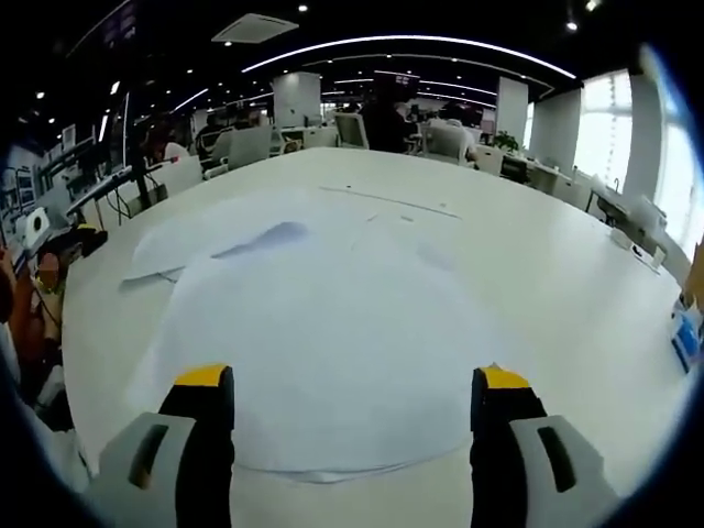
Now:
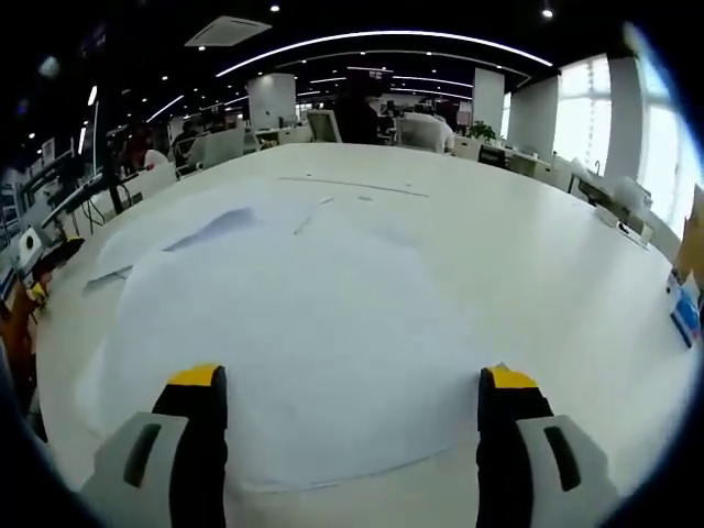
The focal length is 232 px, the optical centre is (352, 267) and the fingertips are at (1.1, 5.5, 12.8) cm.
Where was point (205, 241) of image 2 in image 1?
[254, 251]
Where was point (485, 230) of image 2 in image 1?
[512, 254]
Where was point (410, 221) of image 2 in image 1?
[448, 243]
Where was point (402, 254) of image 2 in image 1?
[443, 276]
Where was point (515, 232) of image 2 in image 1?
[537, 256]
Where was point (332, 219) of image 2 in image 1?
[378, 237]
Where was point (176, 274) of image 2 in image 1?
[230, 282]
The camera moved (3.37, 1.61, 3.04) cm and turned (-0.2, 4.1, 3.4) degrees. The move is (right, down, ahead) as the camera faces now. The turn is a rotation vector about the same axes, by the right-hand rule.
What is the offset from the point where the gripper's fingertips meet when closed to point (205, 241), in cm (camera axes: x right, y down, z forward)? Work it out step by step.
Same point in image 1: (254, 251)
Lens distortion: too large to triangulate
Depth by eye ≈ 22.9 cm
Right of the camera ≈ -17.0 cm
Down from the camera ≈ -3.0 cm
Offset = (right, down, depth) - fingertips = (-17.0, -3.0, 22.9) - (1.1, 5.5, 12.8) = (-18.1, -8.5, 10.1) cm
Between the fingers? no
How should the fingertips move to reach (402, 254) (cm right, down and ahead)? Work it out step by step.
Same point in image 1: (443, 276)
Lens distortion: too large to triangulate
Depth by eye ≈ 20.9 cm
Right of the camera = (x - centre x) × depth / focal length = (402 - 352) × 20.9 / 232 = 4.5 cm
Down from the camera = (y - centre y) × depth / focal length = (254 - 267) × 20.9 / 232 = -1.2 cm
Offset = (right, down, depth) - fingertips = (4.5, -1.2, 20.9) - (1.1, 5.5, 12.8) = (3.4, -6.7, 8.1) cm
Between the fingers? no
